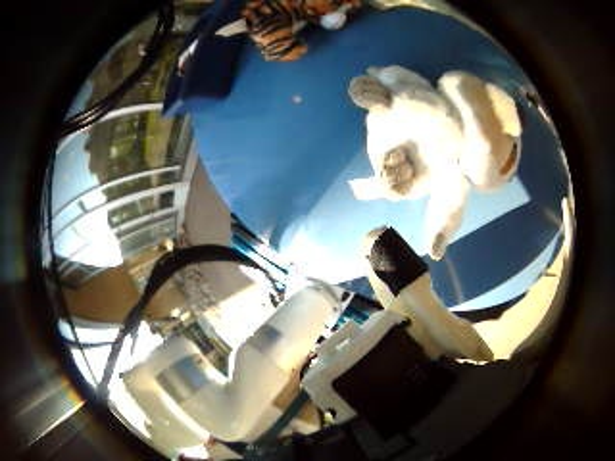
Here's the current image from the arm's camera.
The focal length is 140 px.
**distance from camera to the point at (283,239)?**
That's 235 mm.

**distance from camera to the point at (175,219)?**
That's 2854 mm.

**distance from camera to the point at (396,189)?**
That's 73 mm.

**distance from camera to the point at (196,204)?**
That's 2242 mm.

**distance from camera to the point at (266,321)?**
That's 209 mm.

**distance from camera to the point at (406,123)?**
That's 60 mm.

